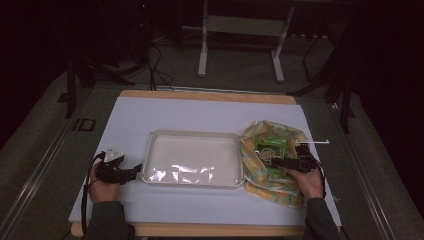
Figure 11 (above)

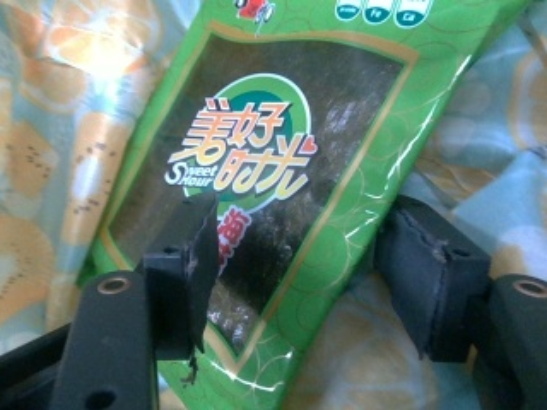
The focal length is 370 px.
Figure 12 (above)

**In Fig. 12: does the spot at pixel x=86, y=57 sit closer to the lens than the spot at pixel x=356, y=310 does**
Nope

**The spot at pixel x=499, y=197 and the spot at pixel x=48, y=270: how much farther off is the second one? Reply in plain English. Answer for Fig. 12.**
Seen from the camera, the spot at pixel x=48, y=270 lies further off than the spot at pixel x=499, y=197 by about 0.04m.

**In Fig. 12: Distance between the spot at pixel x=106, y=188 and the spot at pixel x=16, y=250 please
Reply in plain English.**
distance from the spot at pixel x=106, y=188 to the spot at pixel x=16, y=250 is roughly 0.05m

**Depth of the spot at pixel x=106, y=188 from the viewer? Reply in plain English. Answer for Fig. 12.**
The spot at pixel x=106, y=188 has a depth from the camera of 0.14m.

